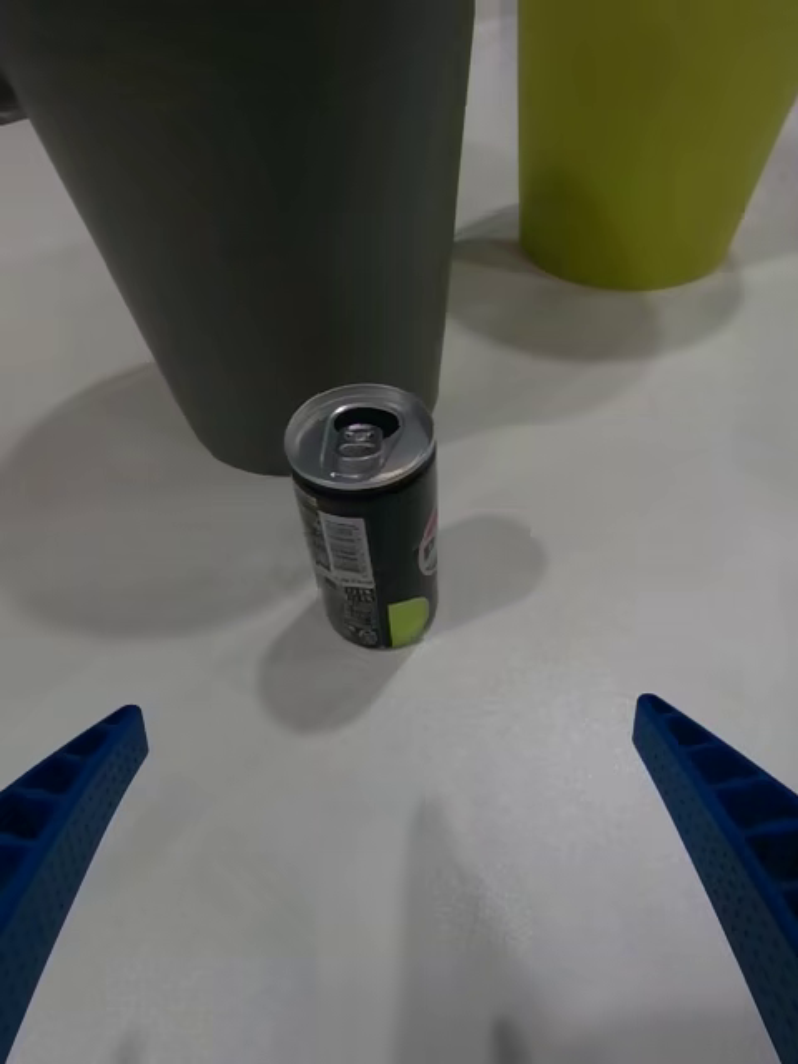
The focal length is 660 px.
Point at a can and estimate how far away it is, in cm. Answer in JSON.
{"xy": [364, 477], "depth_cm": 21.2}
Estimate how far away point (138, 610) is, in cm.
30.6
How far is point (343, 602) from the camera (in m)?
0.262
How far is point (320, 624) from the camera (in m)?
0.295
